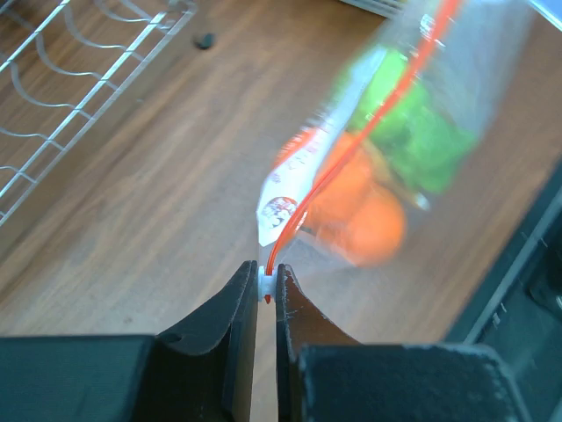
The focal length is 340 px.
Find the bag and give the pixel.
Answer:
(378, 149)

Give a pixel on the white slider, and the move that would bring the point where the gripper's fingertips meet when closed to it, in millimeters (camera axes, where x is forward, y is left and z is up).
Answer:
(265,281), offset (-4, 1, -4)

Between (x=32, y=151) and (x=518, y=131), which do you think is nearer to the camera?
(x=32, y=151)

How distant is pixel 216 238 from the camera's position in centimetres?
36.8

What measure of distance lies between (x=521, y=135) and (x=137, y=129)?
0.470 meters

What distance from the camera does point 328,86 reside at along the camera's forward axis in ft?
1.342

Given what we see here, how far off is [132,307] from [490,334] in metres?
0.398

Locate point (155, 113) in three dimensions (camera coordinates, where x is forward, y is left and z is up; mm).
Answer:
(379, 146, 111)

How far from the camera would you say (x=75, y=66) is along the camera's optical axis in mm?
373

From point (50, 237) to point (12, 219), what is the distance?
3.9 cm

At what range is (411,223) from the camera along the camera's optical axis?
39.9cm

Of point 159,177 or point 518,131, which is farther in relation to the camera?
point 518,131

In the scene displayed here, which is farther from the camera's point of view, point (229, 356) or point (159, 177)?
point (159, 177)

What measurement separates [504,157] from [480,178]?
0.045 m

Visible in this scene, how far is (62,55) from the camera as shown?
373 mm

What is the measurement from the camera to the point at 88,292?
345mm

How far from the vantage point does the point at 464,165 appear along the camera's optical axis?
419mm

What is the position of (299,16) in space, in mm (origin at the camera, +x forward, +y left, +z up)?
(417, -16, 242)

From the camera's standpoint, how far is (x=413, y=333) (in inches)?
15.02
